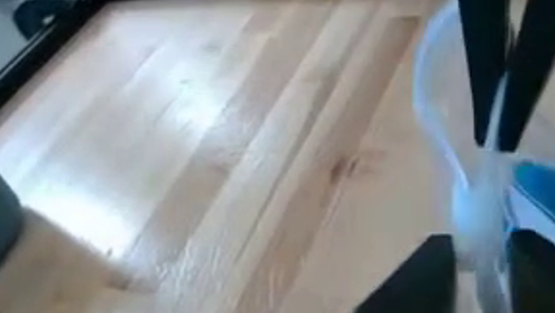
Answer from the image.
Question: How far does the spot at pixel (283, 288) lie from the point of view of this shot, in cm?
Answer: The depth is 35.3 cm.

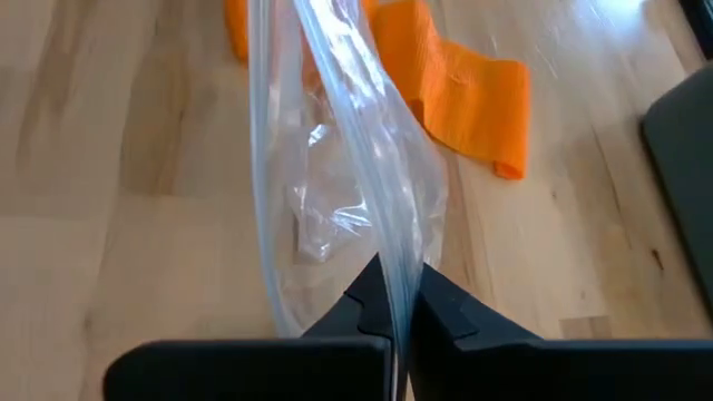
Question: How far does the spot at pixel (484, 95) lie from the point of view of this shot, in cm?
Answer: The depth is 28.0 cm.

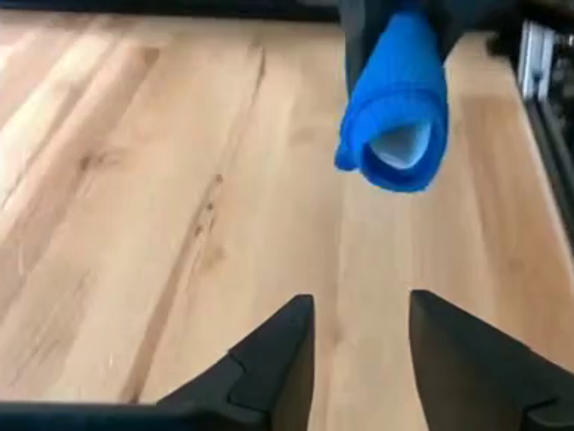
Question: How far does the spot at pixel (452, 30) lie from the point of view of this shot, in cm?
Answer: The depth is 19.8 cm.

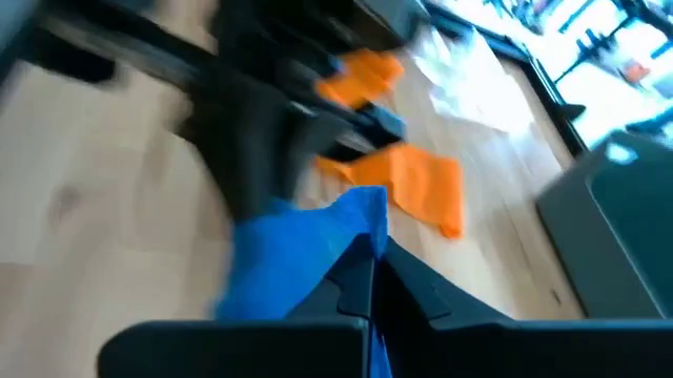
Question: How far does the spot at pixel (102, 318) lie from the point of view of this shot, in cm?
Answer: The depth is 20.0 cm.

